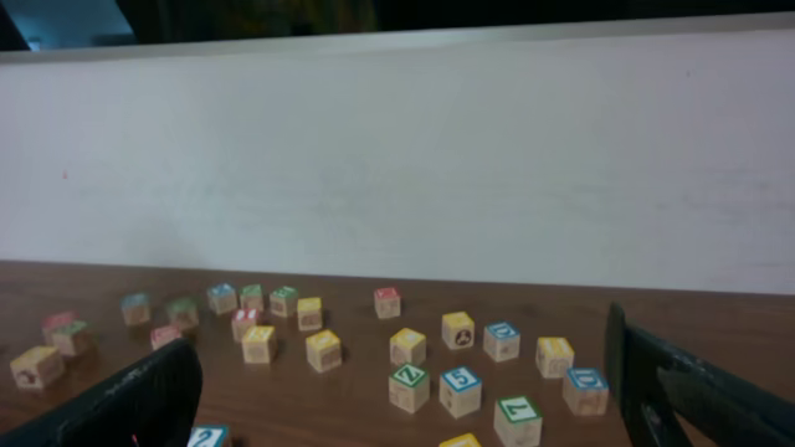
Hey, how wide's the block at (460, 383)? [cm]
Approximately 3.9 cm.
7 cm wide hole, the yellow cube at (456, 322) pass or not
Yes.
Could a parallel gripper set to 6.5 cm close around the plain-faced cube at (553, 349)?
Yes.
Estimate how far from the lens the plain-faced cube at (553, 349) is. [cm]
Approximately 43.1 cm.
